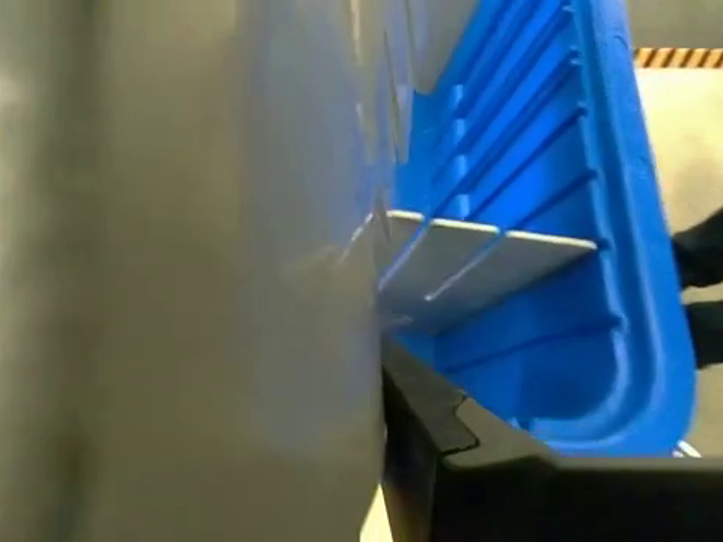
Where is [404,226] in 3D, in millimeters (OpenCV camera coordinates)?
(16, -18, 196)

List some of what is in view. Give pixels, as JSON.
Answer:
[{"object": "panel", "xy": [169, 271]}]

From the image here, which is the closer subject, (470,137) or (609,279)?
(609,279)

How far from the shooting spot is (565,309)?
0.22 m

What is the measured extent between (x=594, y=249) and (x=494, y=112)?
135 millimetres

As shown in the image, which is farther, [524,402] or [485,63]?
[485,63]

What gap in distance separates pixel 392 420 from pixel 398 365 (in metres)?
0.01

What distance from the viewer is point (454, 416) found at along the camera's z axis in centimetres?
6.9

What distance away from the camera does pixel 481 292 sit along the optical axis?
24.1 cm

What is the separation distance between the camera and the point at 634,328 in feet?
0.64

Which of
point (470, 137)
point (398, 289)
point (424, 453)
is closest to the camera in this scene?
point (424, 453)

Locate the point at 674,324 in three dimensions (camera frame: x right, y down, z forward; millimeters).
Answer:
(120, 21, 196)

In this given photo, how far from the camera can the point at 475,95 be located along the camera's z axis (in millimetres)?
340

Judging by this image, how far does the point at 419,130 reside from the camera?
388 mm

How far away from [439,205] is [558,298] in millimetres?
147

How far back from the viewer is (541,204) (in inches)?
9.79

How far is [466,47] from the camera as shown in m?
0.36

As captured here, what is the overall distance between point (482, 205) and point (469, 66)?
0.390 feet
